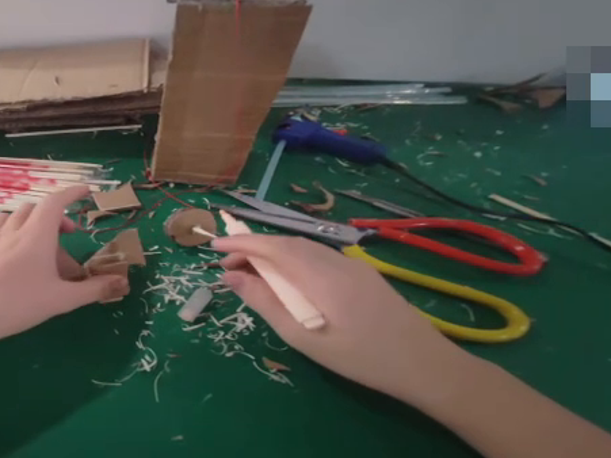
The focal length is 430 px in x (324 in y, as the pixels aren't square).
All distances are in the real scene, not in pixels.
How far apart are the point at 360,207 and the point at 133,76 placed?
0.881 ft

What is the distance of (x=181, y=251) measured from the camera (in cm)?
34.2

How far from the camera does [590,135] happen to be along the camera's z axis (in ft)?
2.175

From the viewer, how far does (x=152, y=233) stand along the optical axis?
0.349 meters

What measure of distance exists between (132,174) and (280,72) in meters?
0.178

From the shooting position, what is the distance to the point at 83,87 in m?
0.370

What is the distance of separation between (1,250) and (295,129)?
0.366 meters

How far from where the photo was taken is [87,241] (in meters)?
0.319

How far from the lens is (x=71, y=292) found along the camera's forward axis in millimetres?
231

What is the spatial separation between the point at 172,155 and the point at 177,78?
9.6 centimetres

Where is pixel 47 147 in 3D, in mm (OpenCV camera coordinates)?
(-437, -199, 667)

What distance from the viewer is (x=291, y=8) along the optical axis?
0.286m

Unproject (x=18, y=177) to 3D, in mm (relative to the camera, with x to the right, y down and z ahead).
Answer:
(-260, -68, 347)

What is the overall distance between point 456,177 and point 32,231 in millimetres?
423

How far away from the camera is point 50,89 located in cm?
36.0

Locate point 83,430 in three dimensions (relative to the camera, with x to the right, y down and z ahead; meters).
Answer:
(-0.115, 0.151, 0.215)

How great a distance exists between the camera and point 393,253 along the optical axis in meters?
0.400
